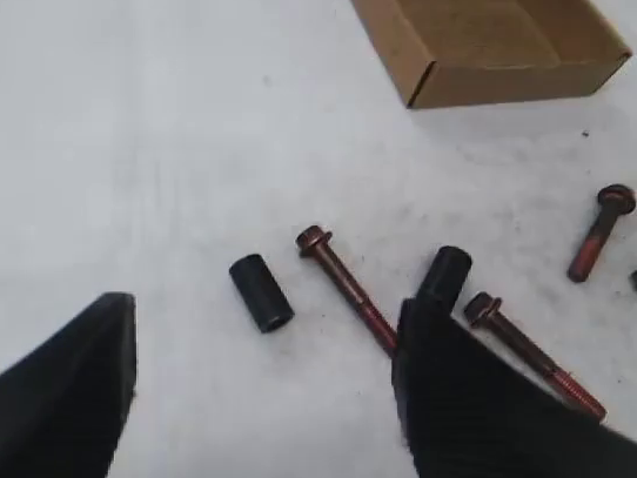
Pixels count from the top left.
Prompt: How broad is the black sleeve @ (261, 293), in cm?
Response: 1.8 cm

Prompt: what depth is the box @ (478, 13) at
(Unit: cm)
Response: 45.5 cm

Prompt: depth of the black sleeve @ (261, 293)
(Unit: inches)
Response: 10.5 in

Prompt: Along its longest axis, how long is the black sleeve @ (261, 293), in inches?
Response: 1.4 in

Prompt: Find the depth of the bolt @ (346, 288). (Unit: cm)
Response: 28.2 cm

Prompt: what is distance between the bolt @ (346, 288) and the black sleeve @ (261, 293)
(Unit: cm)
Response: 4.4 cm

